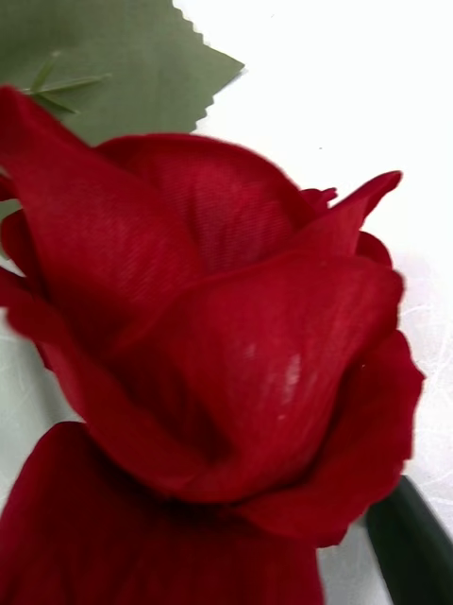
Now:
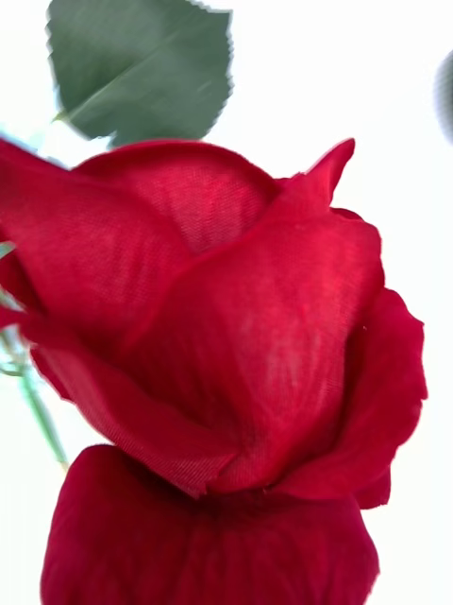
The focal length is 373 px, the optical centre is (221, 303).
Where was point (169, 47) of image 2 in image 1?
out of view
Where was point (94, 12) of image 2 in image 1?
out of view
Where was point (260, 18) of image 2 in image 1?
out of view
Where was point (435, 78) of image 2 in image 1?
out of view
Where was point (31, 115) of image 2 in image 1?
out of view
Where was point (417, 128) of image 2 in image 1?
out of view
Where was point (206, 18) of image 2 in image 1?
out of view
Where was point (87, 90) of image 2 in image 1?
out of view
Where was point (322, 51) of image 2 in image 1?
out of view
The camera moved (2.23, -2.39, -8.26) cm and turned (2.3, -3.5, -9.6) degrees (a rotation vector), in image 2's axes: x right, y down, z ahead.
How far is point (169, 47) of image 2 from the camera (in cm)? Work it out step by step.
Same point in image 1: out of view, so can't triangulate
Estimated depth ≈ 18.2 cm
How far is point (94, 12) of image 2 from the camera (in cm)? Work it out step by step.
Same point in image 1: out of view, so can't triangulate
Estimated depth ≈ 17.0 cm
